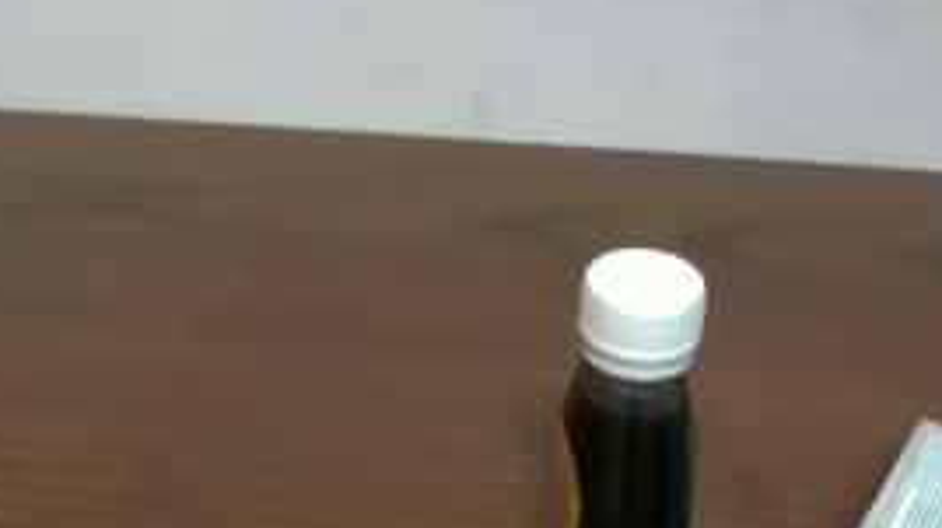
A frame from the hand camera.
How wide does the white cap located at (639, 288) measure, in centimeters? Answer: 2.8 centimeters
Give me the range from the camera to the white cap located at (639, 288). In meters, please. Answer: It's about 0.267 meters away.
